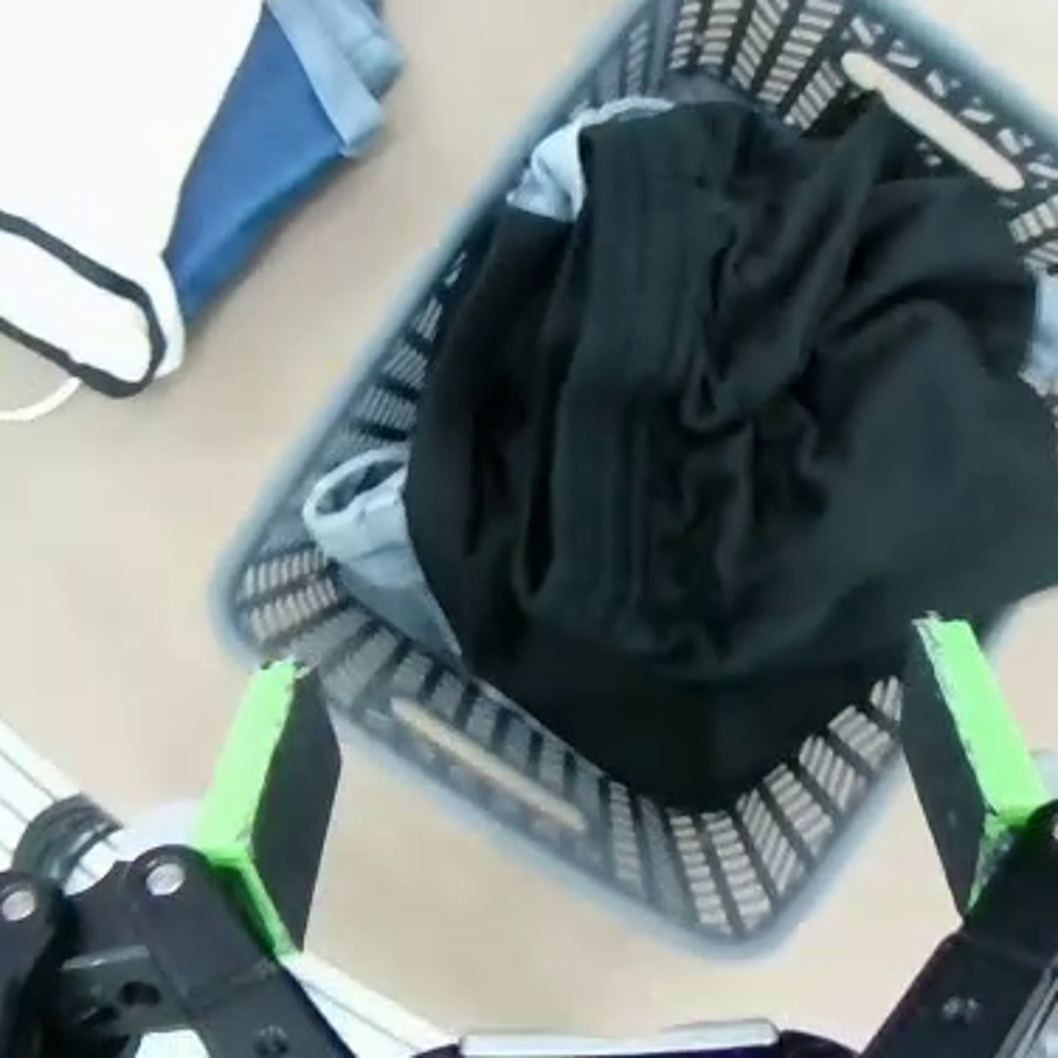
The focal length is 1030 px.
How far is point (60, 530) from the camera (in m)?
0.409
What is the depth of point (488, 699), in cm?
41.0
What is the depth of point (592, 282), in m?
0.297
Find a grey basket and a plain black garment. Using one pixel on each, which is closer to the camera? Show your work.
Grey basket: pixel (749, 9), depth ≈ 37.3 cm
Plain black garment: pixel (735, 437), depth ≈ 31.5 cm
Compare the depths: 31.5 < 37.3
Closer to the camera: plain black garment
